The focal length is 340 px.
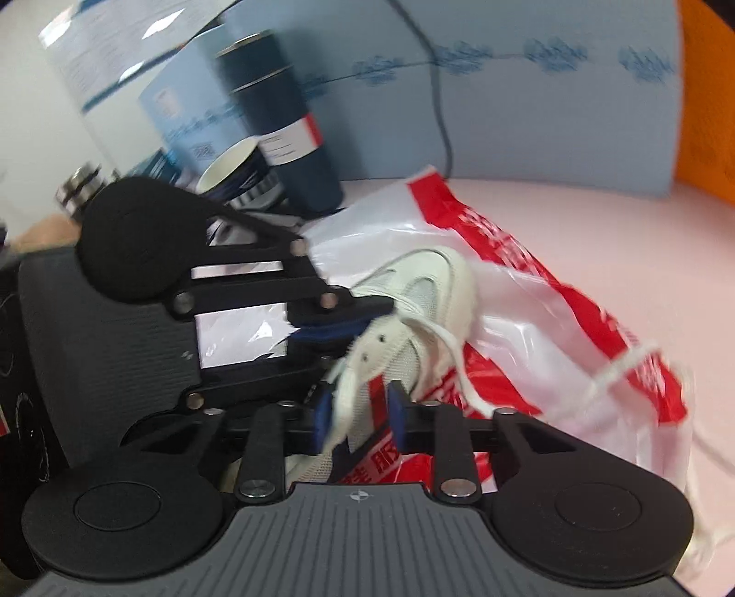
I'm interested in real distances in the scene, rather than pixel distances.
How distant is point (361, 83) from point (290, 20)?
113 millimetres

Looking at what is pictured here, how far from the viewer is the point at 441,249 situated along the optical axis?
0.718 feet

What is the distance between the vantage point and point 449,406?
10.1 centimetres

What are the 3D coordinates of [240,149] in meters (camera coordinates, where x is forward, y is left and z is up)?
(0.443, 0.167, 0.227)

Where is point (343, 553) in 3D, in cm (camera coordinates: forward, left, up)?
(3.8, 0.2, -3.4)

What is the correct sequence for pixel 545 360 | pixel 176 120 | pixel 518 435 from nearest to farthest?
pixel 518 435 → pixel 545 360 → pixel 176 120

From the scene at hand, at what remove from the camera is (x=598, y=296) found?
0.21 m

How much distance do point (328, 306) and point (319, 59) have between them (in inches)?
11.86

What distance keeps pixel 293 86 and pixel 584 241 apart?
31.1cm

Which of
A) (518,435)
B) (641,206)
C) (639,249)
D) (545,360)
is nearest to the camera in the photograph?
(518,435)

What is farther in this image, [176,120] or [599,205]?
[176,120]

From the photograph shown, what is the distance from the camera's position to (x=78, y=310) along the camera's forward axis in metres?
0.09

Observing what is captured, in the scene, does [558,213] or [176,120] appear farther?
[176,120]

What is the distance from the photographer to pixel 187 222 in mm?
115

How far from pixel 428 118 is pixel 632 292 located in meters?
0.26

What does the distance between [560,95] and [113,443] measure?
0.40 m

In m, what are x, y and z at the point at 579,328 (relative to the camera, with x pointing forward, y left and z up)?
(0.178, -0.138, -0.014)

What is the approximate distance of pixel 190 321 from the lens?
0.12 metres

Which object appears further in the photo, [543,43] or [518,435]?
[543,43]

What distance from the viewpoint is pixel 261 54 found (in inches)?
10.08

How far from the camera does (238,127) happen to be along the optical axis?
469mm

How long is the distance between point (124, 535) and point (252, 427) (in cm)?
5.2

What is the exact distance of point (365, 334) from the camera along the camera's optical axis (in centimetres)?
17.7
